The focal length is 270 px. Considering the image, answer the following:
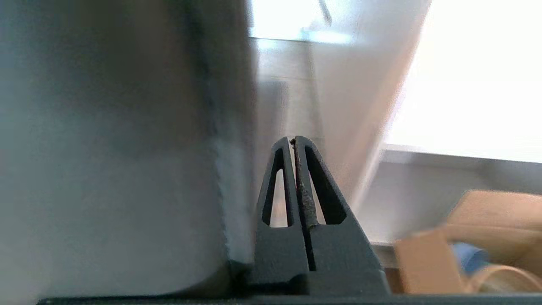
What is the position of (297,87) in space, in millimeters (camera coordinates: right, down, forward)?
(139, -394, 1630)

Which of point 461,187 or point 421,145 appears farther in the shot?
point 461,187

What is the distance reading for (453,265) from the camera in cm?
61.8

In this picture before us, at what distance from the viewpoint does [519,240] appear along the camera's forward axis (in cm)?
65.2

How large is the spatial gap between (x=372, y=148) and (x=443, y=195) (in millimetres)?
488

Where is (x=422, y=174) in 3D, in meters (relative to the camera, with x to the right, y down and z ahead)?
(0.534, 0.076, 0.984)

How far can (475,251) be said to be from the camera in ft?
2.152

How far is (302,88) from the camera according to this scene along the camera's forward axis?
162.8 cm

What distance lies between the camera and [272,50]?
207.3 centimetres

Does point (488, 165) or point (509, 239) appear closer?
point (509, 239)

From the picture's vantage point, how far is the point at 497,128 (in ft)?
1.918

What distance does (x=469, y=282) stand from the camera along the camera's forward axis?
0.610 metres

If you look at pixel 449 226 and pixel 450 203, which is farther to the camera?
pixel 450 203

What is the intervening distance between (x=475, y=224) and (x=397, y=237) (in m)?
0.194

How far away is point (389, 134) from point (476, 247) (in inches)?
16.40

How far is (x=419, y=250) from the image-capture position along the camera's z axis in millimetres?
692

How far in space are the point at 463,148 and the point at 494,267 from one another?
0.351 meters

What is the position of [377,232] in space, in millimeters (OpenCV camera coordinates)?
(293, 225, 774)

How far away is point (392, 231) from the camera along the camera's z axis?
0.781 m

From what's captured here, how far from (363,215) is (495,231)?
0.312m

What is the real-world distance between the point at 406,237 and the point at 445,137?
33.7 cm
